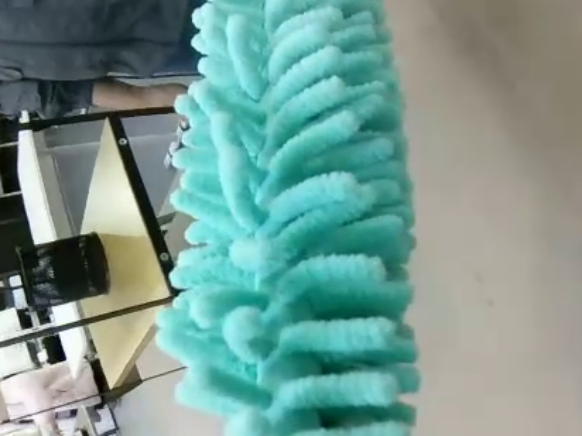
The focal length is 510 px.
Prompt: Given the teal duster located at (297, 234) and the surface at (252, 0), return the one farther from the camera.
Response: the surface at (252, 0)

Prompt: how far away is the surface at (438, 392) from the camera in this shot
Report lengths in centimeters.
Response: about 40.8 centimeters

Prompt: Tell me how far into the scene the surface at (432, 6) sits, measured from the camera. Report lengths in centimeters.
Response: about 35.4 centimeters

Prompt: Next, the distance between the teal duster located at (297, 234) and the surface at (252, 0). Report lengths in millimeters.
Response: about 65 millimeters

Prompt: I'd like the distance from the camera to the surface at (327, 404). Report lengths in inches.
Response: about 3.7 inches

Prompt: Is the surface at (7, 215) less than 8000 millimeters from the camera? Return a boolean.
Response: true

